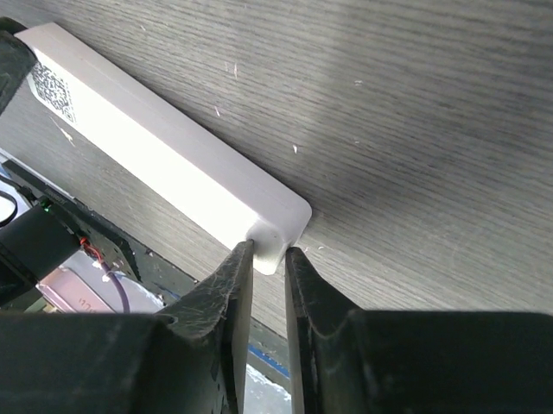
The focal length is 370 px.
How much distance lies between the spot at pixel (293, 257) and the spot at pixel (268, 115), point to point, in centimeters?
4.8
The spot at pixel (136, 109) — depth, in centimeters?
14.7
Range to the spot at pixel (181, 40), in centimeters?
12.7
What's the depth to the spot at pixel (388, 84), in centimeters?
9.4
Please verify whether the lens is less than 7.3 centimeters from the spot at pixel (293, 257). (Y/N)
N
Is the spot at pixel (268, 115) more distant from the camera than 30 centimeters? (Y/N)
N
